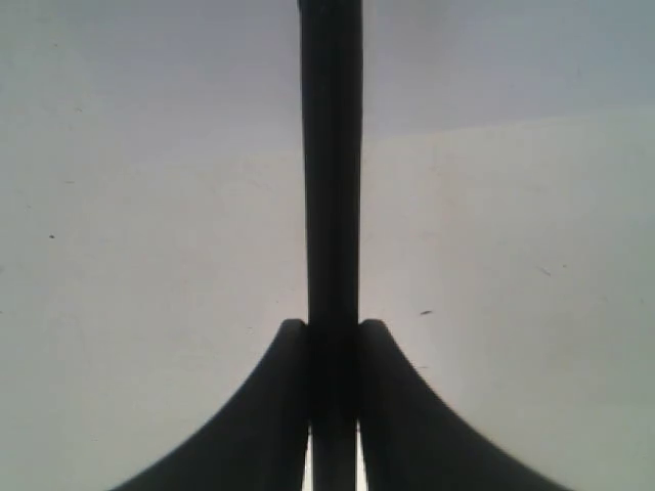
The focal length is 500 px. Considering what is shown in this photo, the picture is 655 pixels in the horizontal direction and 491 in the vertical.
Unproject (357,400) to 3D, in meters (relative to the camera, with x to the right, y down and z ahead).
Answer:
(0.007, 0.039, 0.110)

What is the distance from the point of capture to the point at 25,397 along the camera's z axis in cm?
27.3

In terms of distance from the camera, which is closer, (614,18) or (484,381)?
(614,18)

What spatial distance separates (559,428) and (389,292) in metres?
0.144

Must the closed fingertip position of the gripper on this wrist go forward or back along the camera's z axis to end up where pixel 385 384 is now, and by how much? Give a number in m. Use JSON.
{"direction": "back", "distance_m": 0.033}

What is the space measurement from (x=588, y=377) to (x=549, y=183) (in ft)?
0.410

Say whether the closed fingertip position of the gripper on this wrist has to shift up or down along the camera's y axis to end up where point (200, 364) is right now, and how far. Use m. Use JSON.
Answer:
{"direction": "down", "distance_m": 0.039}

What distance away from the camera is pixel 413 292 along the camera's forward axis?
0.706ft

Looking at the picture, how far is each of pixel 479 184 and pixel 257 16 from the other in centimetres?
9.3

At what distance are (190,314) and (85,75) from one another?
0.370 feet

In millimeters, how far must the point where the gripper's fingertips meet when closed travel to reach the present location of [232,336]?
128

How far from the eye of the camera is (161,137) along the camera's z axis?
173 mm

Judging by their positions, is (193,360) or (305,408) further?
(193,360)

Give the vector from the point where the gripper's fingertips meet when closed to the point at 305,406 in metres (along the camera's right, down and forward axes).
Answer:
(-0.006, 0.005, -0.018)

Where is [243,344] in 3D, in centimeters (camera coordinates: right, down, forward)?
(-4.0, 5.8, 24.1)

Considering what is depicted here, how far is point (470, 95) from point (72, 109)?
12.9cm

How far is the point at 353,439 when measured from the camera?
0.106 meters

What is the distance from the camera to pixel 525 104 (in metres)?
0.159

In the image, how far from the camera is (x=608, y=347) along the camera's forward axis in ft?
0.767

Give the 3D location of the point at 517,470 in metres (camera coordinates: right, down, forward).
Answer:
(0.024, 0.031, 0.064)

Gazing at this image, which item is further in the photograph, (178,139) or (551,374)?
(551,374)

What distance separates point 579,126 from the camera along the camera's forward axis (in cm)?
16.3

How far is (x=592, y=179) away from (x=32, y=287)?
0.229 metres

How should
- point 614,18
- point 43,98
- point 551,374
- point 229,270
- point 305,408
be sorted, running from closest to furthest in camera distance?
point 305,408
point 614,18
point 43,98
point 229,270
point 551,374

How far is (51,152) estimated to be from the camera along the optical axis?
0.586ft

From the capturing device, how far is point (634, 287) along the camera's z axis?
0.209 meters

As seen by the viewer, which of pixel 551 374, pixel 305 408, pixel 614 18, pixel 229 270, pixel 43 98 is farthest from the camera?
pixel 551 374
